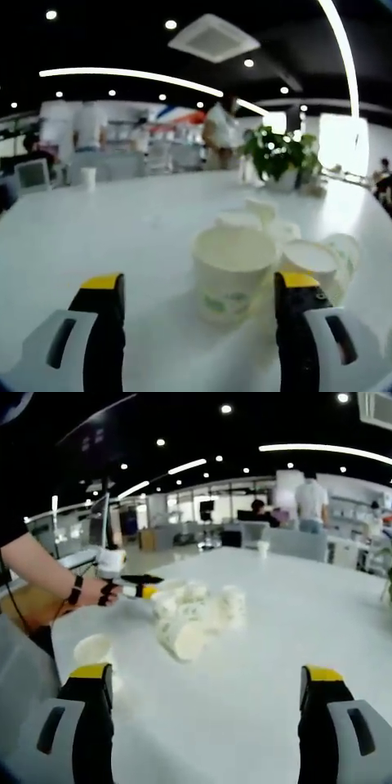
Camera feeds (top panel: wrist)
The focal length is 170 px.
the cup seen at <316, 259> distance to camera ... 0.1 meters.
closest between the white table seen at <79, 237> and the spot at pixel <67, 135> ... The white table seen at <79, 237>.
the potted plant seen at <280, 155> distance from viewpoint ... 0.6 meters.
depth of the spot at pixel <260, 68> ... 2.8 meters.
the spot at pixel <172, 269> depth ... 0.2 meters.
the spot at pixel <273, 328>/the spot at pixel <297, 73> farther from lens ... The spot at pixel <297, 73>.
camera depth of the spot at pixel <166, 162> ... 2.6 meters.
